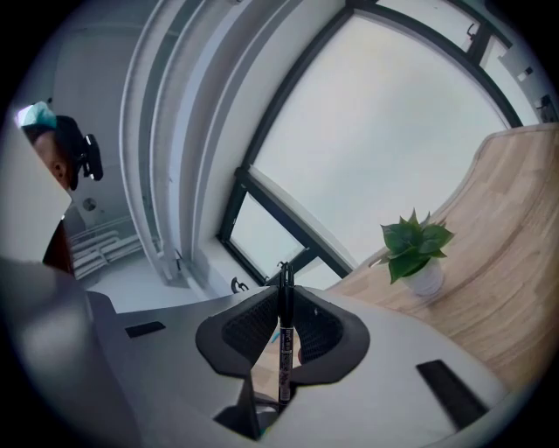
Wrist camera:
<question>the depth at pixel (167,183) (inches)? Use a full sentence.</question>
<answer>Pixel (167,183) is at a depth of 30.2 inches.</answer>
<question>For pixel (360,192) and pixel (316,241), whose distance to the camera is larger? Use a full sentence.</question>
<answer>As for pixel (360,192) and pixel (316,241), the farther away is pixel (316,241).</answer>
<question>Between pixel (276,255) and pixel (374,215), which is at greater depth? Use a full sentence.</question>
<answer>Between pixel (276,255) and pixel (374,215), the one lying at greater depth is pixel (276,255).</answer>
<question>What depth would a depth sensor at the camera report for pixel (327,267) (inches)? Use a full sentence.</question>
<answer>Pixel (327,267) lies at roughly 37.8 inches from the camera.</answer>
